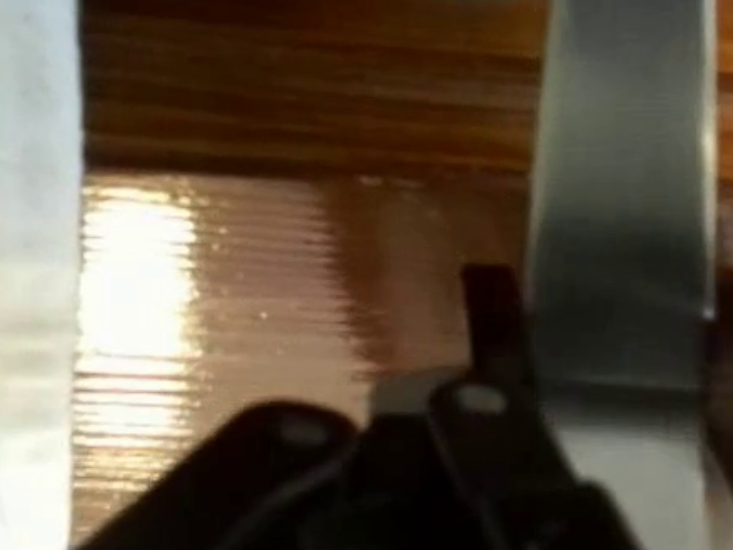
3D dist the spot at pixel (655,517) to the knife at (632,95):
5.5 cm.
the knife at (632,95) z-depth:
14.6 cm.
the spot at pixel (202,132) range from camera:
17.1 cm.
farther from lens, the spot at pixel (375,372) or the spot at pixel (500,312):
The spot at pixel (375,372).
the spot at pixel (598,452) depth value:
15.9 cm.
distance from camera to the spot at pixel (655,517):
15.9 cm.
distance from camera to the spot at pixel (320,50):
17.2 cm.
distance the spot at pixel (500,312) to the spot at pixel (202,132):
5.1 cm.
